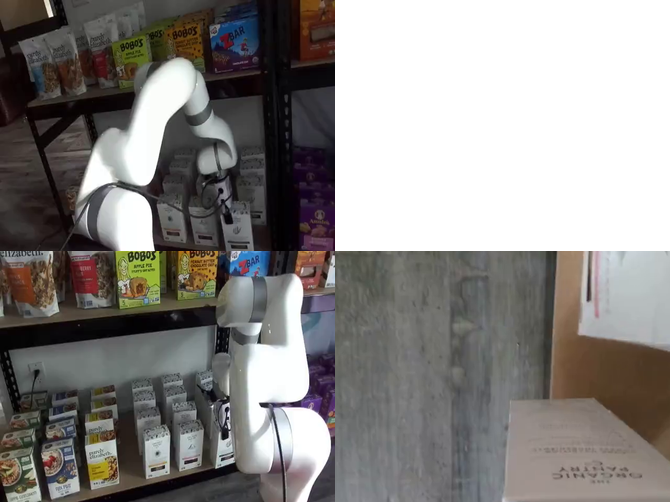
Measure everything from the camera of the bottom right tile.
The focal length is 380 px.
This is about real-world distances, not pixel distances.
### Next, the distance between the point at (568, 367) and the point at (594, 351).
0.025 m

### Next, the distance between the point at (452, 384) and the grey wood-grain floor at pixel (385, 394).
0.069 m

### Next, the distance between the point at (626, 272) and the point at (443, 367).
0.231 m

